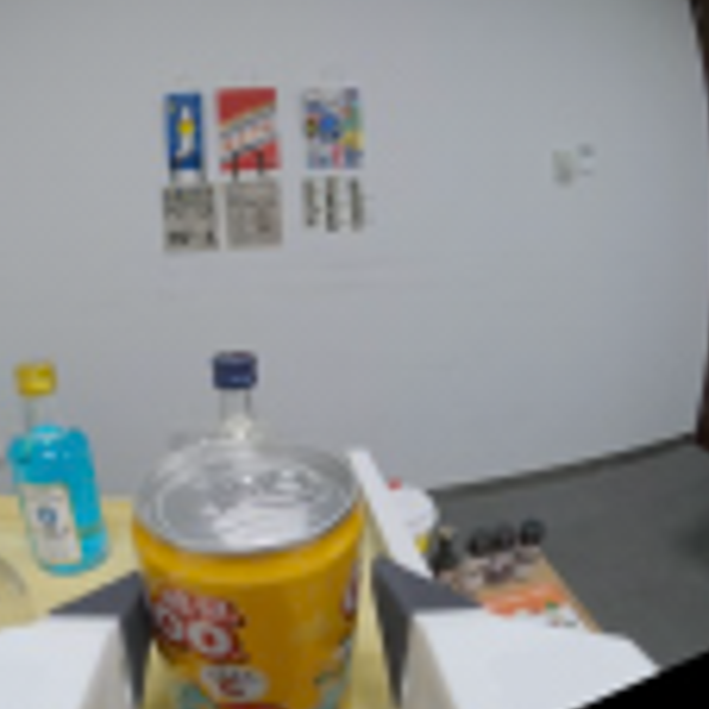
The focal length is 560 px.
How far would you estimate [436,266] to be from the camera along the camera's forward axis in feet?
6.658

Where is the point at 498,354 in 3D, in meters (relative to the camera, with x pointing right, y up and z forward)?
(0.591, -0.008, 2.184)

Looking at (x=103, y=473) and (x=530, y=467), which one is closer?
(x=103, y=473)

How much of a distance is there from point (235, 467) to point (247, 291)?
1824 millimetres

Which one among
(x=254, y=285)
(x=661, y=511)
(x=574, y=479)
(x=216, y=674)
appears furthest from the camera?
(x=574, y=479)

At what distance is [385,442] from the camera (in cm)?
216.7

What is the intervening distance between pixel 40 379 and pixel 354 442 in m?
1.965

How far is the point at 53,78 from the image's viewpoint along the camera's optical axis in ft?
5.056

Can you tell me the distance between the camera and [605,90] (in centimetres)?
202.3

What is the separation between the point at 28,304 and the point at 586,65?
2467mm

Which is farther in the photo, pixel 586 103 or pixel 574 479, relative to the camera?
pixel 574 479

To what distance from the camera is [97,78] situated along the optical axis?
158.2 centimetres

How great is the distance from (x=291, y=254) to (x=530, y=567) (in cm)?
144.9

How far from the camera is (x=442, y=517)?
2185mm

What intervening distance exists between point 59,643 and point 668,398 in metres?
2.967

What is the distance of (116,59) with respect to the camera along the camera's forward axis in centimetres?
158.1

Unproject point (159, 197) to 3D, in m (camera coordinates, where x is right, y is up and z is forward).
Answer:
(-0.658, 0.538, 1.743)

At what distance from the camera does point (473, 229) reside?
2.028 m

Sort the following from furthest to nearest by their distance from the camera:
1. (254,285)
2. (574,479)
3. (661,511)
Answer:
(574,479)
(661,511)
(254,285)

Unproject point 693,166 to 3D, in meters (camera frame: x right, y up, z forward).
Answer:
(1.752, 0.861, 2.226)

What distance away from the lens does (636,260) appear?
2249mm

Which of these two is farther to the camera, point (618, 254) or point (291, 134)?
point (618, 254)

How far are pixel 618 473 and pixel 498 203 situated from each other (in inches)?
56.38
